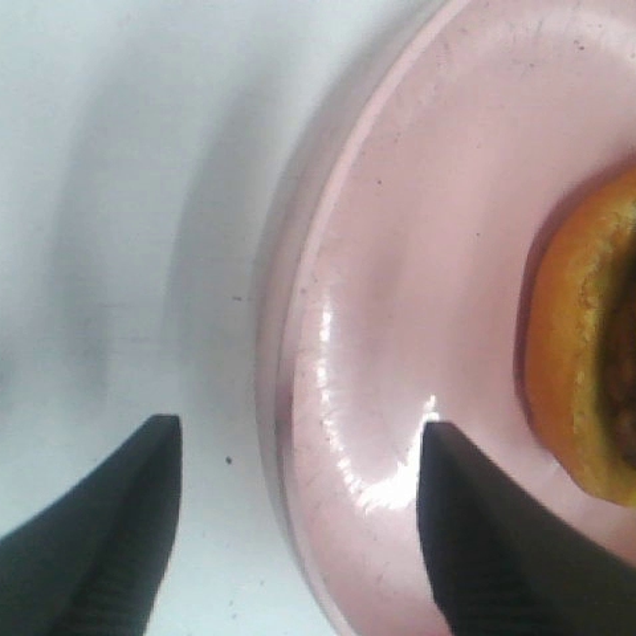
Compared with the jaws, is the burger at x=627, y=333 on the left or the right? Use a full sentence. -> For alignment with the burger at x=627, y=333, the direction of travel is right.
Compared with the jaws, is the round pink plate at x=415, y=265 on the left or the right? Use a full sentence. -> For alignment with the round pink plate at x=415, y=265, the direction of travel is right.
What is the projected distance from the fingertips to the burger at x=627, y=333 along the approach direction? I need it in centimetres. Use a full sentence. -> The remaining forward travel before the fingers are even with the burger at x=627, y=333 is 5.0 cm.
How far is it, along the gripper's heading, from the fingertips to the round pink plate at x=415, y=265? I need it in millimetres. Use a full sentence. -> Depth-wise, along the approach, the round pink plate at x=415, y=265 lies in front of the fingers by 58 mm.
